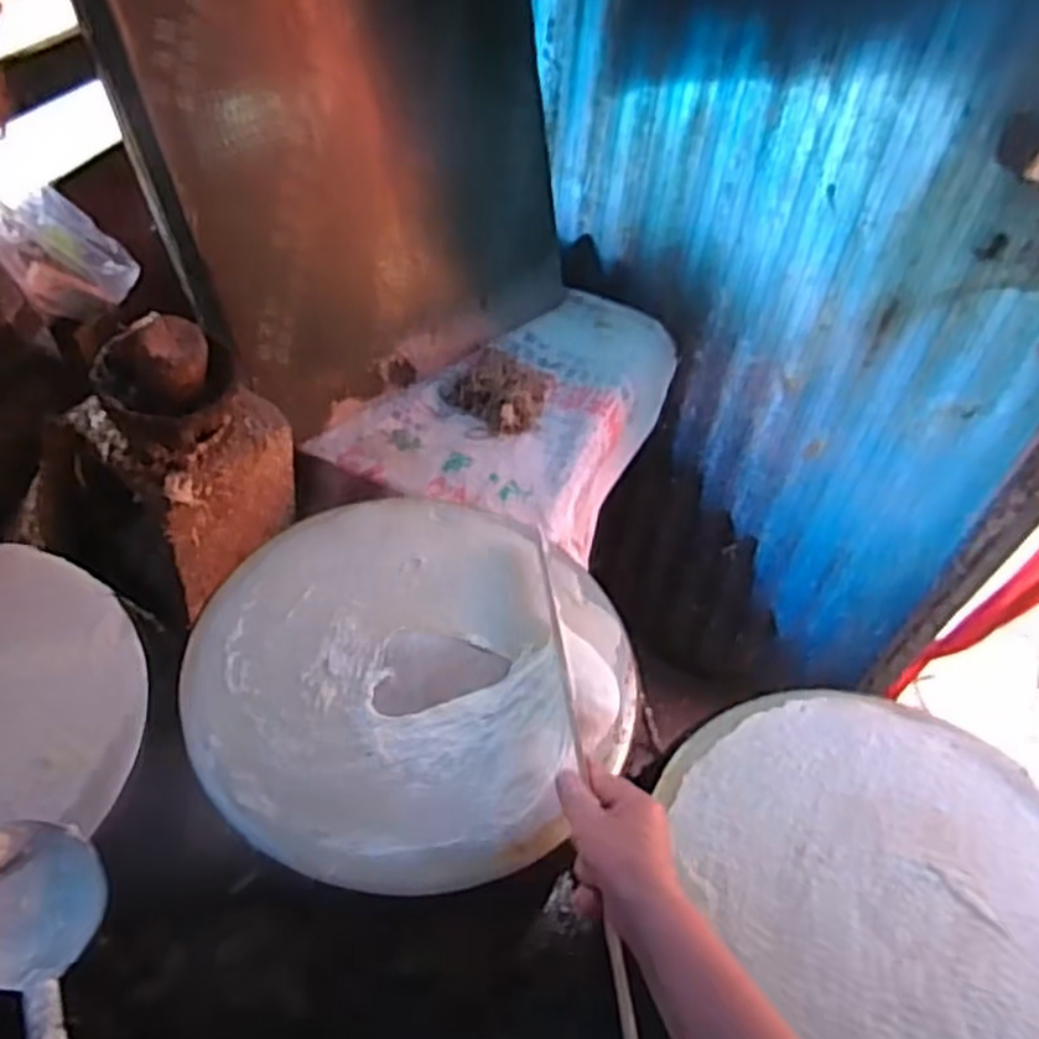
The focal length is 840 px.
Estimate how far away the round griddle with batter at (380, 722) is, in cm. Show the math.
Edge pixels: (177, 695), (639, 695)
True size ≈ 39.0 cm
Size in the image = 639 − 177 = 462 px
Depth = focal length × true size ÷ size in the image = 840 × 39.0 ÷ 462 = 70.9 cm
